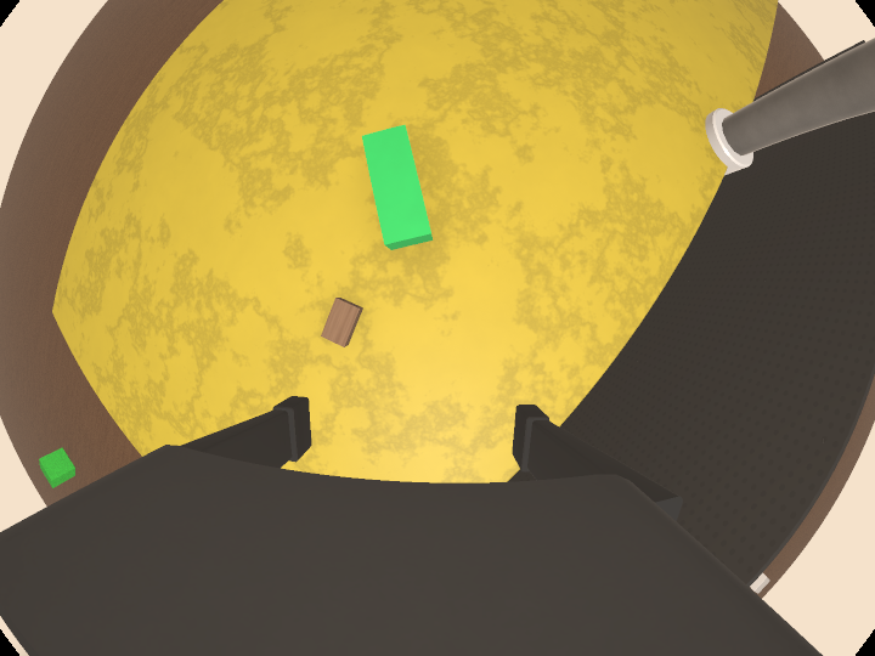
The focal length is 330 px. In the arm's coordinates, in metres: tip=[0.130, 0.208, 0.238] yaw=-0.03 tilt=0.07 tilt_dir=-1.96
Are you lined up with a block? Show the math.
Block: at (342, 322)
Where the gripper would land: (428, 354)
Gap right in the image ~ -0.083 m
Gap up in the image ~ 0.031 m
Image right, in the arm's axes = (cos(yaw), sin(yaw)) = (cos(-0.03), sin(-0.03)) = (1.000, -0.030)
Image up, in the arm's axes = (-sin(yaw), cos(yaw)) = (0.030, 1.000)
Move = gap right * image right + gap up * image up = -0.083 * (1.000, -0.030) + 0.031 * (0.030, 1.000) = (-0.082, 0.033) m
New position = tip + move = (0.130, 0.208) + (-0.082, 0.033) = (0.048, 0.241) m
Distance to move = sqrt((-0.082)**2 + 0.033**2) = 0.088 m
Lined up (within 0.02 m)? 0.088 >= 0.02, so no
